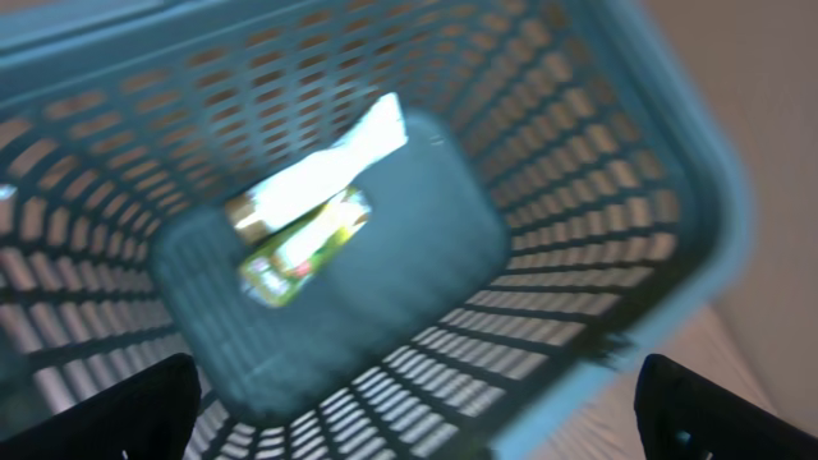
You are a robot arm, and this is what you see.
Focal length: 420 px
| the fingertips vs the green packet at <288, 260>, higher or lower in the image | Lower. |
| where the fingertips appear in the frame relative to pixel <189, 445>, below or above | Above. |
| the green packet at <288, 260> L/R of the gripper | Left. |
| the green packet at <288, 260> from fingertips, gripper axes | Left by 11.3 cm; down by 12.1 cm; forward by 26.2 cm. |
